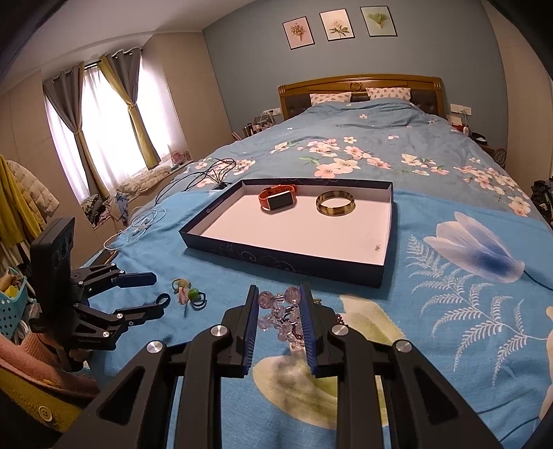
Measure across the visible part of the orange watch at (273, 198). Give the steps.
Physical span ≈ 6.5 cm
Edges: (259, 202), (296, 192)
Span in the image = √((296 − 259)² + (202 − 192)²) = 38 px
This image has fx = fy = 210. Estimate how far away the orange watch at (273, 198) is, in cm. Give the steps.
Depth = focal length × physical span / span in the image = 210 × 6.5 / 38 = 35.9 cm
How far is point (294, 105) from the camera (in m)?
2.050
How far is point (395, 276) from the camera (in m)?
0.194
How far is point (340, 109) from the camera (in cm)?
157.9
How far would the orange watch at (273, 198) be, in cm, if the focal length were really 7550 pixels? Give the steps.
Depth = focal length × physical span / span in the image = 7550 × 6.5 / 38 = 1291.4 cm
